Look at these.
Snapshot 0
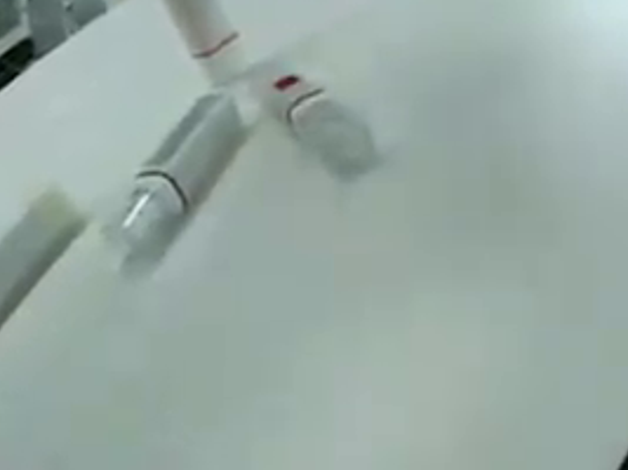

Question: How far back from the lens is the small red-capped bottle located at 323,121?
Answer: 25.8 centimeters

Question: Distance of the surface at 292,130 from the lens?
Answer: 27.4 centimeters

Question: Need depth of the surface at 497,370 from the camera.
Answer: 16.1 centimeters

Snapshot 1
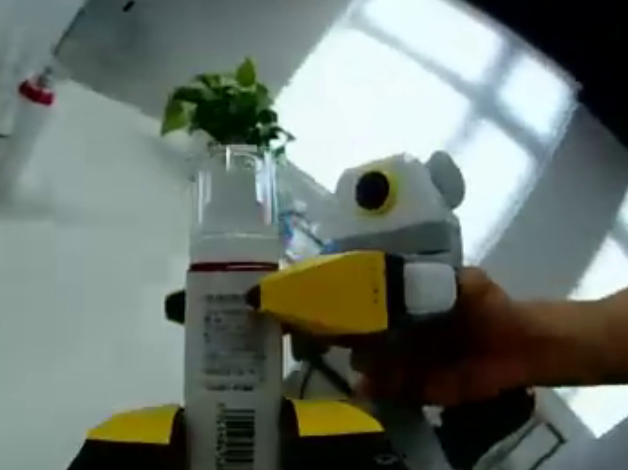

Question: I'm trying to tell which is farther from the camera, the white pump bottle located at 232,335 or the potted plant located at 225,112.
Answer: The potted plant

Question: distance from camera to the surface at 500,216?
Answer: 227.0 centimeters

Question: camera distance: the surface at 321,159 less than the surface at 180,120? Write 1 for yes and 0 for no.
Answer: 0

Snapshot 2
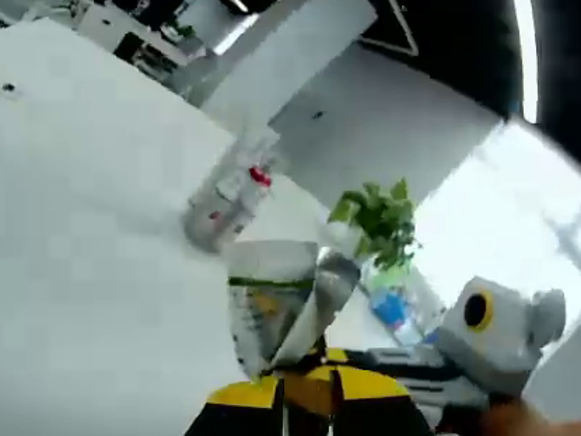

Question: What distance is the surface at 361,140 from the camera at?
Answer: 306.3 centimeters

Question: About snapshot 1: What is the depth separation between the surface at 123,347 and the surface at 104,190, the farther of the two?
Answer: 24.5 centimeters

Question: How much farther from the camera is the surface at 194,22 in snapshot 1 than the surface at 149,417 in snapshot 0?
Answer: 243.5 centimeters

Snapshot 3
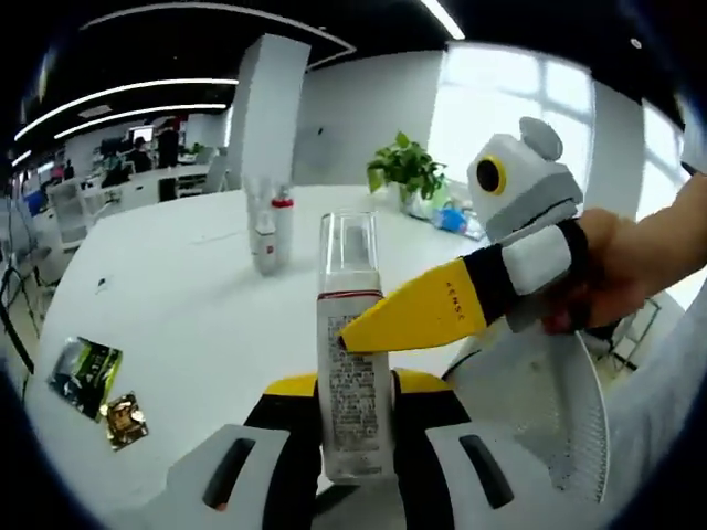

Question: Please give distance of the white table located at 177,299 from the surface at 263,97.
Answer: 288.3 centimeters

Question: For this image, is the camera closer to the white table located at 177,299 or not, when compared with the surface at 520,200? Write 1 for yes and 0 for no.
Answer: 0

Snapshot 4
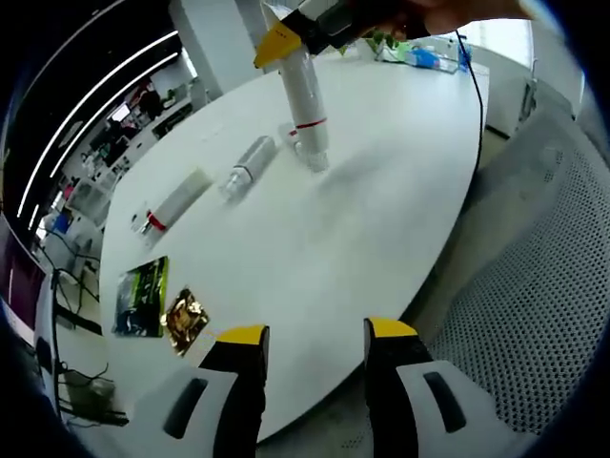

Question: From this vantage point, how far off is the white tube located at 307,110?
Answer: 17.2 centimeters

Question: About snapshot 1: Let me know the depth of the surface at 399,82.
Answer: 241.3 centimeters

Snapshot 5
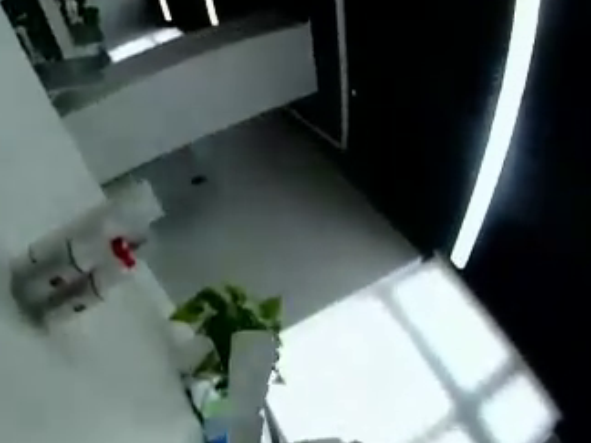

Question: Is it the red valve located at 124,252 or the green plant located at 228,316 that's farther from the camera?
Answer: The green plant

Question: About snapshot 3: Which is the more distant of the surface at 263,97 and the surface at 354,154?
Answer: The surface at 354,154

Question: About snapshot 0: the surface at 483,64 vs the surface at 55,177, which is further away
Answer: The surface at 55,177

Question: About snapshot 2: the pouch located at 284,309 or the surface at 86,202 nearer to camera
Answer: The pouch located at 284,309

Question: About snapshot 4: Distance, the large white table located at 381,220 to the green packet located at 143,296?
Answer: 32.7 centimeters

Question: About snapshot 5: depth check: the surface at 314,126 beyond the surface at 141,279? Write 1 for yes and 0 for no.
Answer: 1

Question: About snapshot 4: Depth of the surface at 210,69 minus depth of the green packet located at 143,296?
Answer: 157.5 centimeters

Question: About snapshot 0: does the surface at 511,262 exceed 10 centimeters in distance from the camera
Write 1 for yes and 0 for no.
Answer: 1

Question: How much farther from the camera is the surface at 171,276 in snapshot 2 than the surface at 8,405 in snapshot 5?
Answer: 10.2 centimeters

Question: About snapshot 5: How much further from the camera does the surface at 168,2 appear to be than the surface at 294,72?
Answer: 215.8 centimeters

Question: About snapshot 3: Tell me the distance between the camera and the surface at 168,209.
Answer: 68.9 centimeters

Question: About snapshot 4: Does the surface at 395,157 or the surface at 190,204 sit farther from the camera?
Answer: The surface at 190,204

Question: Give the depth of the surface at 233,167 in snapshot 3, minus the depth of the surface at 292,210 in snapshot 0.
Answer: 224.2 centimeters

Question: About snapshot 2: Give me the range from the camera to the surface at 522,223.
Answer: 191.7 centimeters

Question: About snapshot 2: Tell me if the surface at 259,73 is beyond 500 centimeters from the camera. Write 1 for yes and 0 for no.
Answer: 0

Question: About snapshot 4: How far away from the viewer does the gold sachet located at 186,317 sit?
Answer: 18.0 centimeters

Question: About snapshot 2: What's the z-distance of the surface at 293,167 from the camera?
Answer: 343.7 centimeters

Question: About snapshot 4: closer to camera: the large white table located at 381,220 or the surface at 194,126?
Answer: The large white table located at 381,220

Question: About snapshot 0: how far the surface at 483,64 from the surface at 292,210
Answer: 17.1 centimeters

